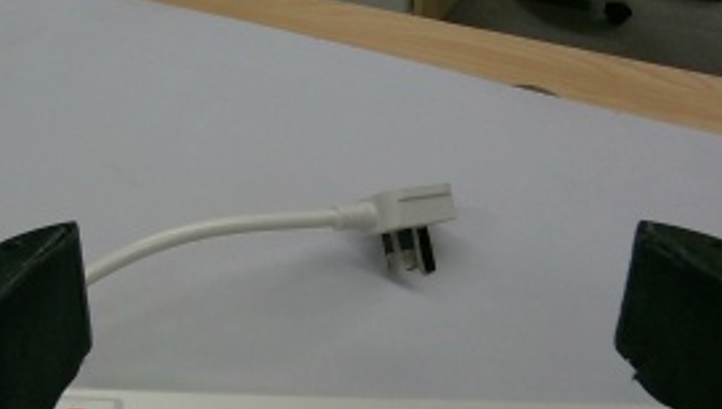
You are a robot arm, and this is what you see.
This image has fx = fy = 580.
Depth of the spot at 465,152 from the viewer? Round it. roughly 32 cm
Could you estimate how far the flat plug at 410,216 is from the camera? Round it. roughly 24 cm
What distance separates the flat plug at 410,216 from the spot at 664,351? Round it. roughly 15 cm
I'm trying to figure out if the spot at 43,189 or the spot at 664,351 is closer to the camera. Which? the spot at 664,351
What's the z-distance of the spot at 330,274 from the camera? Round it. roughly 26 cm
